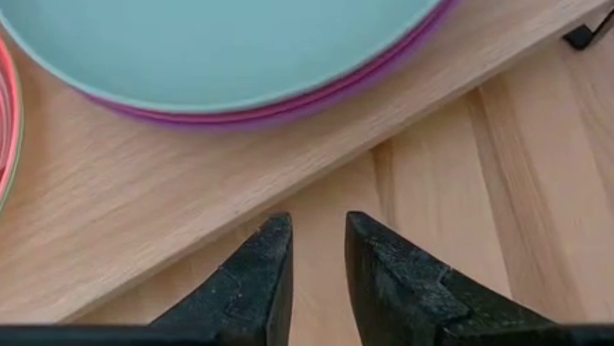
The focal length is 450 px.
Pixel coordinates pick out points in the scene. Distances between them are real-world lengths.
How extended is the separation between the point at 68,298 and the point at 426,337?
162 mm

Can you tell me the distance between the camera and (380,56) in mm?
148

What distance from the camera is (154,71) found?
0.17 m

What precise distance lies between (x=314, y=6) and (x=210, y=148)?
69 millimetres

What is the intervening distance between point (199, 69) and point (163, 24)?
27mm

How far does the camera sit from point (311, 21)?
0.546 feet

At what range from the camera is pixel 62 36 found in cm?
16.4

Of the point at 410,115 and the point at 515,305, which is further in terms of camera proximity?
the point at 410,115

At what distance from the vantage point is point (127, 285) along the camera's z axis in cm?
17.5

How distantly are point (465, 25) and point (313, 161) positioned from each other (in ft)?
0.26

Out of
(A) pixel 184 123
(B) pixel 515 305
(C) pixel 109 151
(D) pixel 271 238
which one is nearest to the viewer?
(B) pixel 515 305

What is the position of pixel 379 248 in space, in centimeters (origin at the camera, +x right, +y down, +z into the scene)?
(1.3, 1.4, 8.4)

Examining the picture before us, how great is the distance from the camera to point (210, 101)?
0.16 metres

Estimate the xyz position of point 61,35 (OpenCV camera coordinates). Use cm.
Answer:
(-9.4, -5.3, 16.4)

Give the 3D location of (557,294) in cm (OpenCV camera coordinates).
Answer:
(10.3, 5.0, 19.2)

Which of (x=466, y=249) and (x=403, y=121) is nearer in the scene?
(x=403, y=121)

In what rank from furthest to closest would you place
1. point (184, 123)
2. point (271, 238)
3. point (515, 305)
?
point (184, 123) > point (271, 238) > point (515, 305)

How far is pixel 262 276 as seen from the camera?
0.238 feet

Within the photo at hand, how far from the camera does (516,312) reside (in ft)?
0.20

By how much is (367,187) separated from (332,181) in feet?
0.05

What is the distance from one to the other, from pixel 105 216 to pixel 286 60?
0.10m

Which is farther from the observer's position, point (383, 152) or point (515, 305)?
point (383, 152)

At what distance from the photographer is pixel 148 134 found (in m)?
0.19
